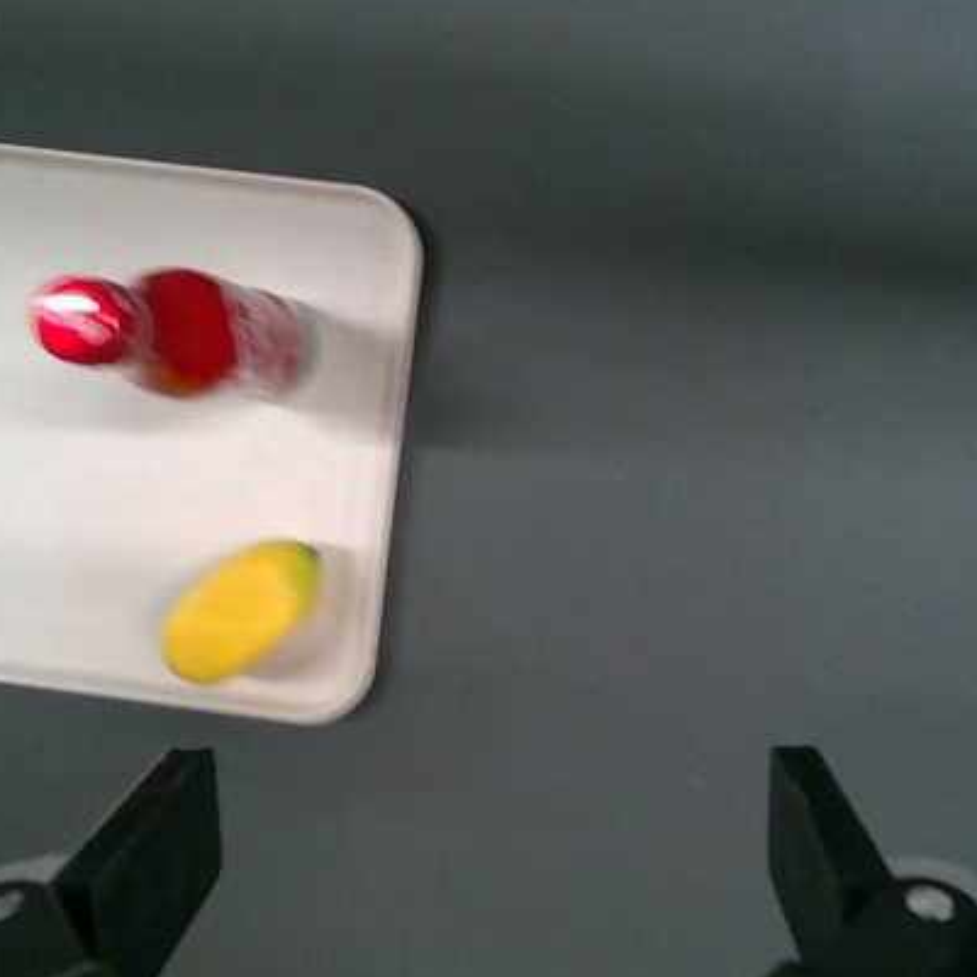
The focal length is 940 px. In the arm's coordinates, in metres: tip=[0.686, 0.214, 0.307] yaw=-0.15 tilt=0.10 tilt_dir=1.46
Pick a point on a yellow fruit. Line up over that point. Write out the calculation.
Yellow fruit: pixel (239, 610)
Spot straight below the gripper: (529, 528)
Offset right in the image ≈ -0.132 m
Offset up in the image ≈ -0.030 m
Image right, in the arm's axes = (cos(yaw), sin(yaw)) = (cos(-0.15), sin(-0.15)) = (0.989, -0.149)
Image up, in the arm's axes = (-sin(yaw), cos(yaw)) = (0.149, 0.989)
Move = offset right * image right + offset up * image up = -0.132 * (0.989, -0.149) + (-0.030) * (0.149, 0.989) = (-0.135, -0.010) m
Target = tip + move = (0.686, 0.214) + (-0.135, -0.010) = (0.551, 0.204) m
Length of the move = sqrt((-0.135)^2 + (-0.010)^2) = 0.135 m
Lined up to begin with (within 0.02 m)? 0.135 >= 0.02, so no
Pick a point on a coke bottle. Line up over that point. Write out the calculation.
Coke bottle: pixel (174, 330)
Spot straight below the gripper: (529, 528)
Offset right in the image ≈ -0.119 m
Offset up in the image ≈ 0.089 m
Image right, in the arm's axes = (cos(yaw), sin(yaw)) = (cos(-0.15), sin(-0.15)) = (0.989, -0.149)
Image up, in the arm's axes = (-sin(yaw), cos(yaw)) = (0.149, 0.989)
Move = offset right * image right + offset up * image up = -0.119 * (0.989, -0.149) + 0.089 * (0.149, 0.989) = (-0.104, 0.106) m
Target = tip + move = (0.686, 0.214) + (-0.104, 0.106) = (0.582, 0.320) m
Length of the move = sqrt((-0.104)^2 + 0.106^2) = 0.148 m
Lined up to begin with (within 0.02 m)? 0.148 >= 0.02, so no
